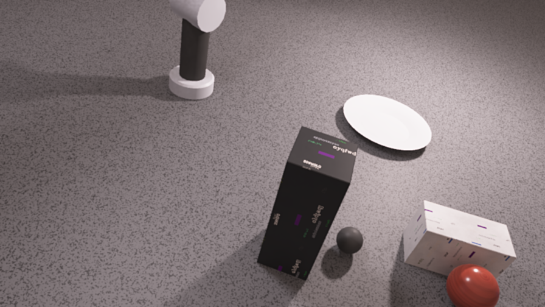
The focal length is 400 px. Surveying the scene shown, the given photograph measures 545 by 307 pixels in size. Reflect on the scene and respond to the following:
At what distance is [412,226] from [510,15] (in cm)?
163.1

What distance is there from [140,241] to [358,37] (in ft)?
3.176

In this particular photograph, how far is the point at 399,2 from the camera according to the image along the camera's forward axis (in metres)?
1.628

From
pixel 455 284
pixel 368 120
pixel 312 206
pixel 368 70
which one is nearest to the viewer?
pixel 312 206

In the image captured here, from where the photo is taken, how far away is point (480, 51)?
1.384 meters

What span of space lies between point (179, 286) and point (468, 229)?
411mm

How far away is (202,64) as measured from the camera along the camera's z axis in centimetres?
80.4

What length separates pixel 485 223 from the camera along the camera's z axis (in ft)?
1.972

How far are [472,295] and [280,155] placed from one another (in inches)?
14.90

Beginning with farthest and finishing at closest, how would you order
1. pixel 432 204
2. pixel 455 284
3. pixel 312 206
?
pixel 432 204, pixel 455 284, pixel 312 206

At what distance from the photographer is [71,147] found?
65.8 cm

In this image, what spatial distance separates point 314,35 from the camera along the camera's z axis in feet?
3.953

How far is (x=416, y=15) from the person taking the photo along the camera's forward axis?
1543 millimetres

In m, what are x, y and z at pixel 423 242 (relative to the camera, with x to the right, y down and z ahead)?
(0.218, 0.129, 0.581)

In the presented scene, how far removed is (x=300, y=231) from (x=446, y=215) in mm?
243

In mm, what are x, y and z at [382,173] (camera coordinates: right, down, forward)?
(211, 38, 770)

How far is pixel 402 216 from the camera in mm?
692

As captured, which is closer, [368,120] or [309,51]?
[368,120]

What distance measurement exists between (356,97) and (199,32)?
1.267 ft

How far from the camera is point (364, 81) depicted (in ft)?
3.415

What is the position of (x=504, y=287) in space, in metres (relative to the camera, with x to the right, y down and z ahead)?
(0.356, 0.206, 0.618)

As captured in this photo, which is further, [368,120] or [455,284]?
[368,120]
